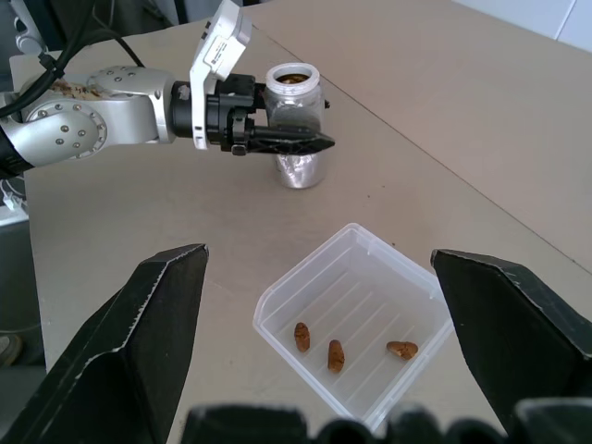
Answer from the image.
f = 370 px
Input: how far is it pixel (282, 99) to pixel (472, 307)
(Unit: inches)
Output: 9.9 inches.
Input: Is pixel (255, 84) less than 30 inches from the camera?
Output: Yes.
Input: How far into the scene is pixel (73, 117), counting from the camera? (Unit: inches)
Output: 10.2 inches.
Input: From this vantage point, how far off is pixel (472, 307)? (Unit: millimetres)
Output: 84 millimetres.
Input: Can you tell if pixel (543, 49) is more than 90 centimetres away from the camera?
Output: No.
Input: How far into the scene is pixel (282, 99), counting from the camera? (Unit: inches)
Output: 11.8 inches.
